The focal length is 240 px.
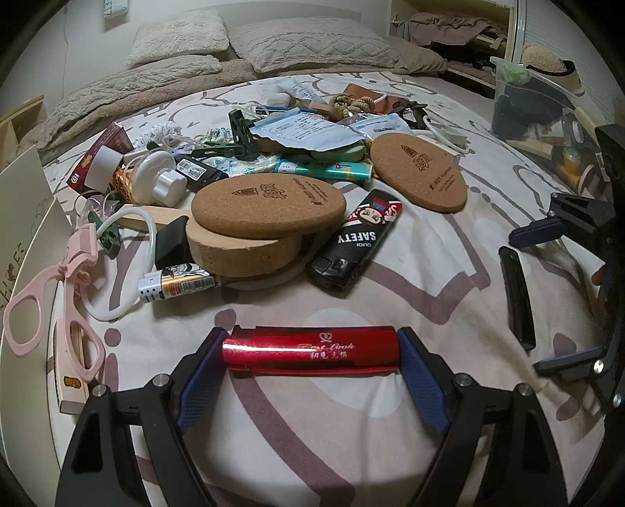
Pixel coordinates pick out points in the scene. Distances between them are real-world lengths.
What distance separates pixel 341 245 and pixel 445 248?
69mm

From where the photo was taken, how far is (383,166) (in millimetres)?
173

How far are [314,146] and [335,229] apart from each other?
8.5cm

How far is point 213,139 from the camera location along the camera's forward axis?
21.5 cm

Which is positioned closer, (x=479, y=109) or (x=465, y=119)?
(x=465, y=119)

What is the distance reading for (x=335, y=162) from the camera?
18.5 centimetres

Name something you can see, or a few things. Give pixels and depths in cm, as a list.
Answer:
- patterned bed (391, 449): 7.1 cm

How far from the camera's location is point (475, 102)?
57.5cm

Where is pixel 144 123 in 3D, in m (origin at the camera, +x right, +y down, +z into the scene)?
(-0.367, -0.321, 0.364)

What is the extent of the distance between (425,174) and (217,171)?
0.174 meters

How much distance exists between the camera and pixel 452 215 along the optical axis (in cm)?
16.3

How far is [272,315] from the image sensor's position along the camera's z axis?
0.116 m

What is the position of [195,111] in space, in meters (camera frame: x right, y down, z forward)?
(-0.221, -0.303, 0.353)

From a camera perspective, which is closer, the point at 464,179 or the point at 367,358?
the point at 367,358

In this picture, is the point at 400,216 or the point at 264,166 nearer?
the point at 400,216

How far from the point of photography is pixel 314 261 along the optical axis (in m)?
0.126

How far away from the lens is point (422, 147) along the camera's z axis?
195mm

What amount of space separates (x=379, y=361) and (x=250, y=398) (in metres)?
0.058
